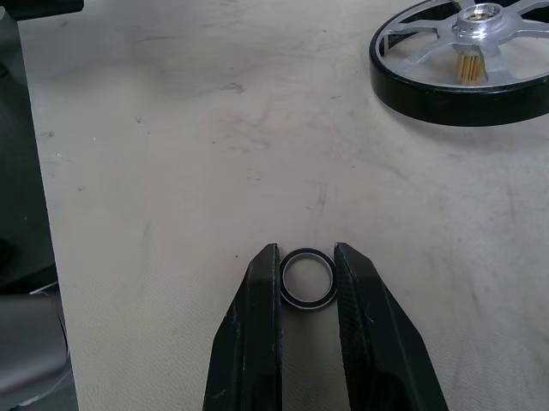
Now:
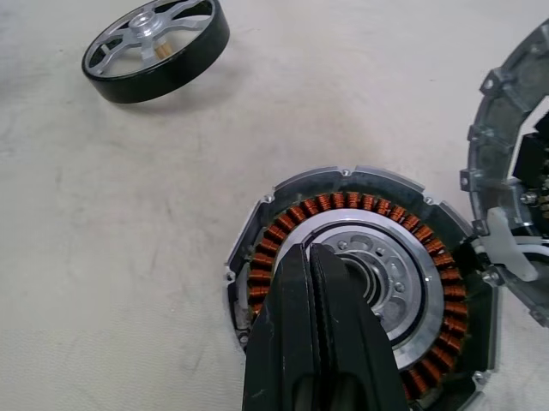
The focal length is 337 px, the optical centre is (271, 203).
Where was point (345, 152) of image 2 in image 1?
out of view
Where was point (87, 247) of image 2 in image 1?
hidden
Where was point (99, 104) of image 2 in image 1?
[371, 109]
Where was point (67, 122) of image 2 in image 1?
[331, 124]
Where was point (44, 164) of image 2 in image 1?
[304, 173]
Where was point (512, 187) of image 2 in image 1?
out of view
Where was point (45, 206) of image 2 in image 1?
[304, 232]
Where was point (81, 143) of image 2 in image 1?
[349, 156]
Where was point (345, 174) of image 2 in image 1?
out of view
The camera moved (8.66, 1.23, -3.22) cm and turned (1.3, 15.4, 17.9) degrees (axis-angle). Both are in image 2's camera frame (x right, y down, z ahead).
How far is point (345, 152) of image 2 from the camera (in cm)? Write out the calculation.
Same point in image 1: out of view, so can't triangulate
Depth ≈ 17.1 cm
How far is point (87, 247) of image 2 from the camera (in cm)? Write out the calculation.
Same point in image 1: hidden, so can't triangulate
Depth ≈ 14.0 cm
